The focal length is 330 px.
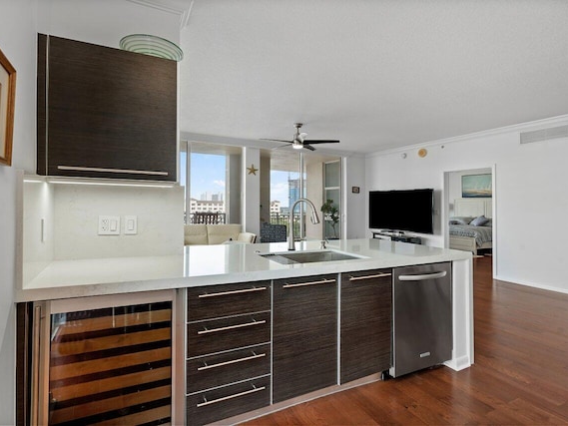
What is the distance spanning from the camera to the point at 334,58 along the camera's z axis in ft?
9.62

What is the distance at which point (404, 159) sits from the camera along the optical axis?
7.24 metres

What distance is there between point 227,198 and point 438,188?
424cm

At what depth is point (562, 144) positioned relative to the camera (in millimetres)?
4694

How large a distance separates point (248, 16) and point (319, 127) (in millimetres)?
3267

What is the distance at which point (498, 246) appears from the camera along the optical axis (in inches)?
214

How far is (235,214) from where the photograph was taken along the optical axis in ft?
22.6

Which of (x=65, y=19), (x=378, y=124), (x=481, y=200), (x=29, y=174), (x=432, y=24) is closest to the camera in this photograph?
(x=29, y=174)

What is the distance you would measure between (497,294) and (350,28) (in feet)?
13.2

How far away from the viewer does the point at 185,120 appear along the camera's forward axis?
5129 mm

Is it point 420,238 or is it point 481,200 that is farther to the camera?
point 481,200

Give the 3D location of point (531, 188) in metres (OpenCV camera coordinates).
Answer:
(3.73, -0.38, 5.02)

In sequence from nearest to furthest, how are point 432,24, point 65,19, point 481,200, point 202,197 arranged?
point 65,19
point 432,24
point 202,197
point 481,200

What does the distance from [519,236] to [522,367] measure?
134 inches

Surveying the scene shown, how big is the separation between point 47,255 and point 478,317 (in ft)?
13.0

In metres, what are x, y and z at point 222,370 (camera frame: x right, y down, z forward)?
(-0.31, 0.78, 1.61)

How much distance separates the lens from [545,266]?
487 cm

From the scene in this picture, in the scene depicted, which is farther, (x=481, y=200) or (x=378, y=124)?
(x=481, y=200)

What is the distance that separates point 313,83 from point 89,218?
2630mm

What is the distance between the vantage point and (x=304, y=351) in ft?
6.05

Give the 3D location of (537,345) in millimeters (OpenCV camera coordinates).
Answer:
(2178, 1141, 2866)

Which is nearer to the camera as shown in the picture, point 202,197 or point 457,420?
point 457,420

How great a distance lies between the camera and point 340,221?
7.93m
